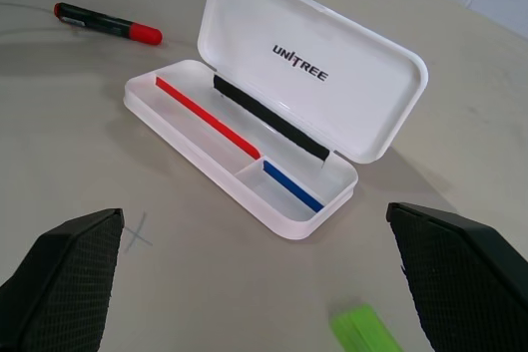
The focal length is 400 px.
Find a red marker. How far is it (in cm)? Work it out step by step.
Location: (107, 24)
Opposite edges: (54, 10), (162, 40)
Apparent size = √((162 - 54)² + (40 - 10)²) = 112 px
Physical size ≈ 11.5 cm
Depth = focal length · physical size / apparent size = 400 · 11.5 / 112 = 41.1 cm
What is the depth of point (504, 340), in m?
0.061
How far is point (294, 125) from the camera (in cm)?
30.7
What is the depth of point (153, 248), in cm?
22.9
